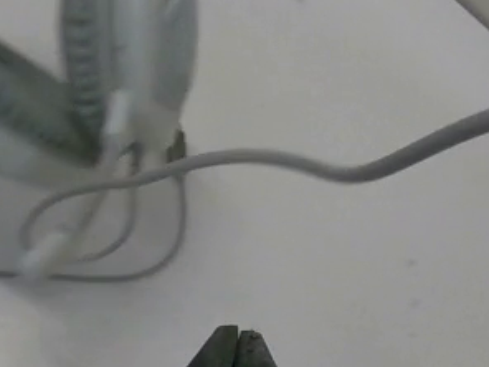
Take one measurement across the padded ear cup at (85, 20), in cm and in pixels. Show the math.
Real size ≈ 2.3 cm
Endpoints: (62, 19), (111, 23)
Apparent size = √((111 - 62)² + (23 - 19)²) = 49 px
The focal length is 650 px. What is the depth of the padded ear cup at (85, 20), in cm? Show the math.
Depth = focal length · real size / apparent size = 650 · 2.3 / 49 = 30.5 cm
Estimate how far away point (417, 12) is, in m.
0.68
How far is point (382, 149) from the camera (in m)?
0.61
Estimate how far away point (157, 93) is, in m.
0.33
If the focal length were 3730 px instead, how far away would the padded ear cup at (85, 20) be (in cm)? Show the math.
Depth = focal length · real size / apparent size = 3730 · 2.3 / 49 = 175.1 cm
